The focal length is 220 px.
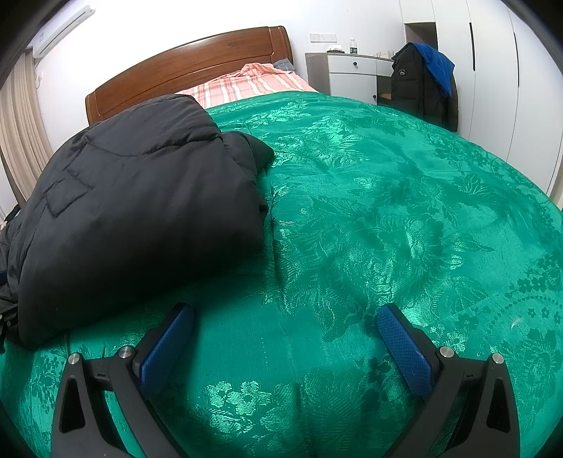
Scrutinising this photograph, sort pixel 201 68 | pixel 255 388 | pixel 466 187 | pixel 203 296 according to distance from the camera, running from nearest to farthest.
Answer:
pixel 255 388
pixel 203 296
pixel 466 187
pixel 201 68

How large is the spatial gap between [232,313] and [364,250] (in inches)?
3.13

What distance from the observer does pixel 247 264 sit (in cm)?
12.1

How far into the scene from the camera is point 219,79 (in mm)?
1235

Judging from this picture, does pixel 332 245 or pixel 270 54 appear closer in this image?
pixel 332 245

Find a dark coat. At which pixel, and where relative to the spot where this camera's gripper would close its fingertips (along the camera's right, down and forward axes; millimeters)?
(422, 85), offset (979, -1114, 860)

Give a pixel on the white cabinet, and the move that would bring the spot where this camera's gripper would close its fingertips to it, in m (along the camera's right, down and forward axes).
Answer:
[352,70], offset (0.519, -1.292, 1.073)

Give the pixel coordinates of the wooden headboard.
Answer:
(190, 60)

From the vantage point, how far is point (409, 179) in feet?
0.525

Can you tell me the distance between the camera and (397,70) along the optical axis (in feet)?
3.298

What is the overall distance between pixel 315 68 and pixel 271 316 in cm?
194.2

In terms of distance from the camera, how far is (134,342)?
0.088 meters

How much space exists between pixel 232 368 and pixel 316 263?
0.069 m

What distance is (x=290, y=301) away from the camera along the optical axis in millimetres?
104

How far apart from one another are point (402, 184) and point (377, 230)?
63mm

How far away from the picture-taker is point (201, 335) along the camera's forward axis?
95 millimetres

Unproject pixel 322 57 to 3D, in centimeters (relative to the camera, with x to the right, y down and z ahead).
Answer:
(29.7, -136.9, 119.9)

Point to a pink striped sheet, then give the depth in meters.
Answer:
[246,83], 1.224 meters

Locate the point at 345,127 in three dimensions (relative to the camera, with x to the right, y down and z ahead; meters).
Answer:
(0.085, -0.153, 0.262)

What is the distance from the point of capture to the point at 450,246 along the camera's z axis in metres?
0.110

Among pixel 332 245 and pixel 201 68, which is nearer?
pixel 332 245
